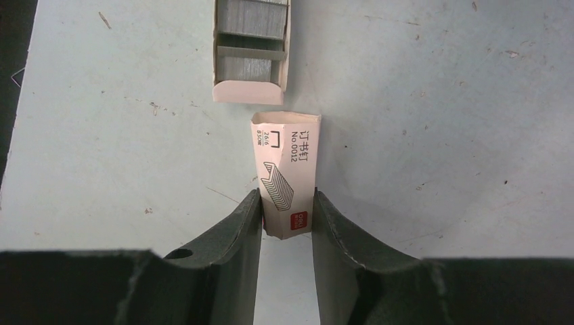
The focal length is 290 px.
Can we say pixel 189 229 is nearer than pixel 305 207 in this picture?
No

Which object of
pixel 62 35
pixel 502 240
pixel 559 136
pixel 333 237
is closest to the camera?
pixel 333 237

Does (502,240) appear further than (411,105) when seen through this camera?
Yes

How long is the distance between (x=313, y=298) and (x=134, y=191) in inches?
4.93

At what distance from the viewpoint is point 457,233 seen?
0.17 m

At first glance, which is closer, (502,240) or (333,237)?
(333,237)

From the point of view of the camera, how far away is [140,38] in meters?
0.12

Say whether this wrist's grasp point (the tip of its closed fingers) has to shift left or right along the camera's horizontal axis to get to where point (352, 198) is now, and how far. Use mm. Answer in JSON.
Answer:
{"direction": "right", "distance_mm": 36}

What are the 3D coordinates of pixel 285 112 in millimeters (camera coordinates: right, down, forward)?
(-2, -22, 129)

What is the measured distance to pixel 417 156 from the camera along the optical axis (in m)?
0.15

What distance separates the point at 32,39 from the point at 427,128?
182 millimetres

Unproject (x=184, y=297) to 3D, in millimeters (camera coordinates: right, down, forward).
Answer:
(-16, 21, 45)

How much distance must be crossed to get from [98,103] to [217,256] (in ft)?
0.36

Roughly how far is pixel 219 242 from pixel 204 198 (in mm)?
78

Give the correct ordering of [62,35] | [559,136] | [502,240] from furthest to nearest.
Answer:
[502,240] > [559,136] > [62,35]

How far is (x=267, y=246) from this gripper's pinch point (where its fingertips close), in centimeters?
3.9

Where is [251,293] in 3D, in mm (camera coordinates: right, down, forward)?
(-13, 43, 96)

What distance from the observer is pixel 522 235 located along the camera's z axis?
0.17 metres

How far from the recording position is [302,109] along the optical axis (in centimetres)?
13.8

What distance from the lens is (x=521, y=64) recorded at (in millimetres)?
132

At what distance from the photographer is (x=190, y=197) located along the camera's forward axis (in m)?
0.15

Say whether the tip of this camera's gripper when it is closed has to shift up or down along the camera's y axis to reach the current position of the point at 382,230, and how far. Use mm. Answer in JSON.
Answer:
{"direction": "down", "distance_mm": 22}

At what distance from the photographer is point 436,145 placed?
5.77 inches

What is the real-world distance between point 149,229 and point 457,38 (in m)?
0.18

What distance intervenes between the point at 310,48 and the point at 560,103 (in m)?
0.12

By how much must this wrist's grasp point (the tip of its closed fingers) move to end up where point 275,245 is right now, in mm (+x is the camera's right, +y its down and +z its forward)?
(-7, 31, 19)

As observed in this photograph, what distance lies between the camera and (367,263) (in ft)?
0.21
